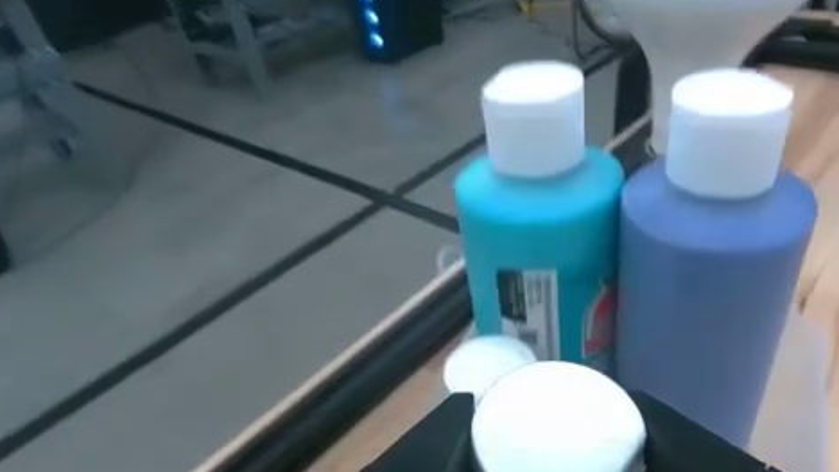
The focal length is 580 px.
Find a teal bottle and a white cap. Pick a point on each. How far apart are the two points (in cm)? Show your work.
Teal bottle: at (540, 187), depth ≈ 15.9 cm
White cap: at (732, 110), depth ≈ 13.2 cm
Difference in the image plane ≈ 4.3 cm
Depth difference = 15.9 - 13.2 = 2.7 cm
Total distance = sqrt(difference in the image plane^2 + depth difference^2) = sqrt(4.3^2 + 2.7^2) = 5.1 cm
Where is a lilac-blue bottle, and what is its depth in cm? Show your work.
Pixel: (719, 212)
Edge pixels: (620, 221), (797, 274)
Size in the image = sqrt((797 - 620)^2 + (274 - 221)^2) = 185 px
Physical size ≈ 4.7 cm
Depth = focal length * physical size / size in the image = 580 * 4.7 / 185 = 14.7 cm
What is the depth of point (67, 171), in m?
2.678
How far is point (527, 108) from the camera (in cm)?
14.7
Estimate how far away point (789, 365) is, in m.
0.286
